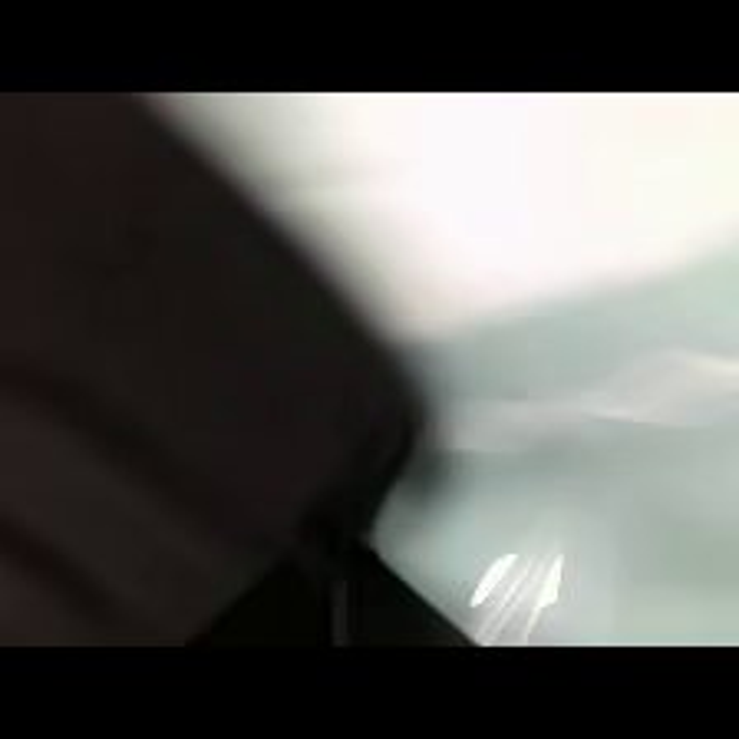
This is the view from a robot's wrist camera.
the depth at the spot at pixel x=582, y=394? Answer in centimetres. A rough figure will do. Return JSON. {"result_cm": 14}
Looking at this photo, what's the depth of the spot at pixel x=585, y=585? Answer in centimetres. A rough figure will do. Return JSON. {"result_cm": 16}
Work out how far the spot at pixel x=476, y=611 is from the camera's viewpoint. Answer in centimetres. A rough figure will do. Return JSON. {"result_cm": 19}
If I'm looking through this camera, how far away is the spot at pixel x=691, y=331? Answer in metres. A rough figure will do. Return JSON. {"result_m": 0.13}
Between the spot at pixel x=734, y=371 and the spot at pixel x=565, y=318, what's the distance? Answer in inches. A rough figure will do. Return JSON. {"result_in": 1}
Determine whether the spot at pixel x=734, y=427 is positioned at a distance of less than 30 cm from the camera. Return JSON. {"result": true}
